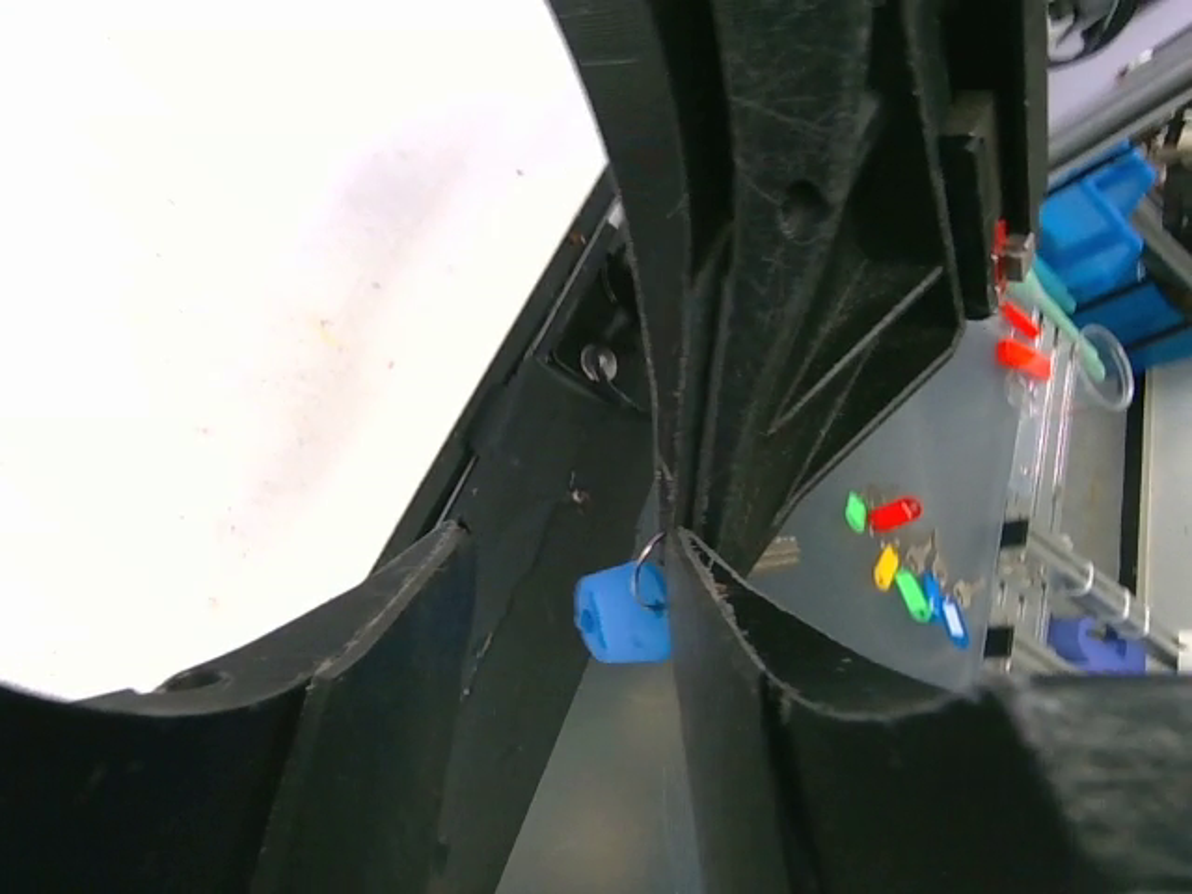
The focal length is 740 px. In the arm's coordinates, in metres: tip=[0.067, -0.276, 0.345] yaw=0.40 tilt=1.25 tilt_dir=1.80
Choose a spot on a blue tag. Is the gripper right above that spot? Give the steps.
Blue tag: at (623, 628)
Where the gripper would land: (325, 641)
Gap right in the picture ≈ 0.022 m
Gap up in the picture ≈ -0.015 m
Picture right, in the arm's axes = (cos(yaw), sin(yaw)) = (cos(0.40), sin(0.40)) = (0.921, 0.389)
Picture up, in the arm's axes = (-sin(yaw), cos(yaw)) = (-0.389, 0.921)
Move = gap right × picture right + gap up × picture up = 0.022 × (0.921, 0.389) + (-0.015) × (-0.389, 0.921) = (0.026, -0.005) m
New position = tip + move = (0.067, -0.276) + (0.026, -0.005) = (0.093, -0.281) m
Length of the move = √(0.026² + (-0.005)²) = 0.026 m
Lined up (within 0.02 m)? 0.026 ≥ 0.02, so no
